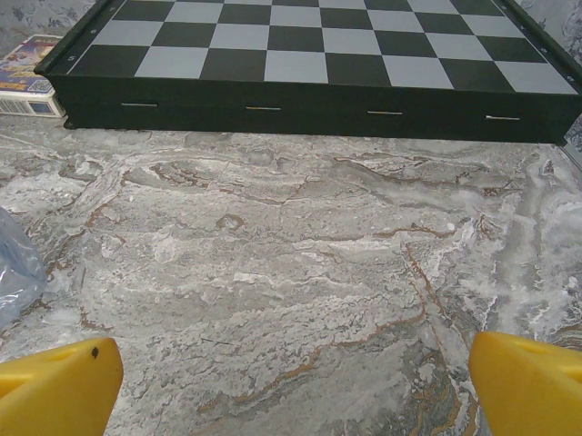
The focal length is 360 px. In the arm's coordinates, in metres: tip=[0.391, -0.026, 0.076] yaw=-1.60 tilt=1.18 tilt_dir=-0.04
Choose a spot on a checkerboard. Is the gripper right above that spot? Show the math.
Checkerboard: pixel (309, 54)
Where the gripper would land: (291, 412)
Offset right in the picture: about 0.013 m
Offset up in the picture: about 0.207 m
Picture right, in the arm's axes = (cos(yaw), sin(yaw)) = (cos(-1.60), sin(-1.60)) = (-0.029, -1.000)
Picture up, in the arm's axes = (-sin(yaw), cos(yaw)) = (1.000, -0.029)
Move = offset right * picture right + offset up * picture up = 0.013 * (-0.029, -1.000) + 0.207 * (1.000, -0.029) = (0.207, -0.019) m
Goal = tip + move = (0.391, -0.026) + (0.207, -0.019) = (0.598, -0.045) m
Length of the move = sqrt(0.207^2 + (-0.019)^2) = 0.208 m
Lined up (within 0.02 m)? 0.208 >= 0.02, so no
